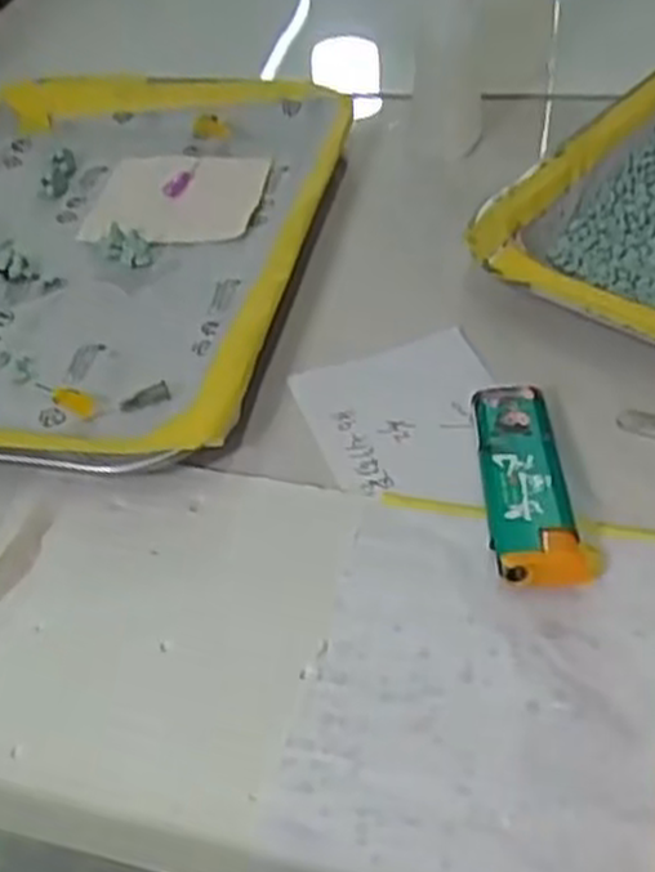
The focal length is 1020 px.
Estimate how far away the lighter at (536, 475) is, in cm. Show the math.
Opposite edges: (491, 387), (558, 587)
Actual size ≈ 6.1 cm
Apparent size = √((558 − 491)² + (587 − 387)²) = 211 px
Depth = focal length × actual size ÷ apparent size = 1020 × 6.1 ÷ 211 = 29.5 cm
